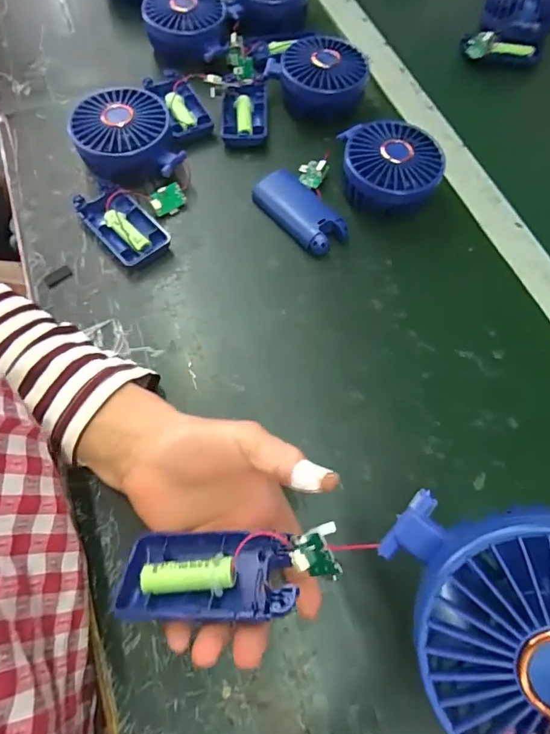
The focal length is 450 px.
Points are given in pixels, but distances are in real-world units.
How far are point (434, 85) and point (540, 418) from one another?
463mm

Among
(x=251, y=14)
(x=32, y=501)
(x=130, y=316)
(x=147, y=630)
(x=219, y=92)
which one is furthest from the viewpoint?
(x=251, y=14)

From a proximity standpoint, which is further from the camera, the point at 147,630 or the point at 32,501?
the point at 147,630

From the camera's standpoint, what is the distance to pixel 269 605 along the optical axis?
0.221m

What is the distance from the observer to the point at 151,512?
0.264 metres

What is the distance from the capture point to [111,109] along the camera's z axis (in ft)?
1.278

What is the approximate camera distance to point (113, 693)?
27.3cm

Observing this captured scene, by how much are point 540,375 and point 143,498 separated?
1.015 feet

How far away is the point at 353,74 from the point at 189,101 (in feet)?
0.555

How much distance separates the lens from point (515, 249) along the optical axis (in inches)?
15.94

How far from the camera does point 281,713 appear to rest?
0.273 m

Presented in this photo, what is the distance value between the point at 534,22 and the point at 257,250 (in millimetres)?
444

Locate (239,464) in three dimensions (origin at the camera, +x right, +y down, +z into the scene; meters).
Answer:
(-0.020, 0.054, 0.252)

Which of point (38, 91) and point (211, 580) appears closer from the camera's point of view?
point (211, 580)

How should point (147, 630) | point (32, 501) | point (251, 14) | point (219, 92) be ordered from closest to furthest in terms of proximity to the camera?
1. point (32, 501)
2. point (147, 630)
3. point (219, 92)
4. point (251, 14)

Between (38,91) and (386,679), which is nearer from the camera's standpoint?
(386,679)

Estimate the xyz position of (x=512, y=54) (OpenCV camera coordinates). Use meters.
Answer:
(0.285, -0.374, 0.515)

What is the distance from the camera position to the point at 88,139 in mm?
388

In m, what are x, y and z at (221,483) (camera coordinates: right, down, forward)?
(-0.030, 0.065, 0.258)

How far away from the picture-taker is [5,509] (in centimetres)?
21.0

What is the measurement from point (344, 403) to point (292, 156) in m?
0.248

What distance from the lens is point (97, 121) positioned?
38.6 centimetres

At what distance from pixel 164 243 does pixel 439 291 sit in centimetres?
23.8
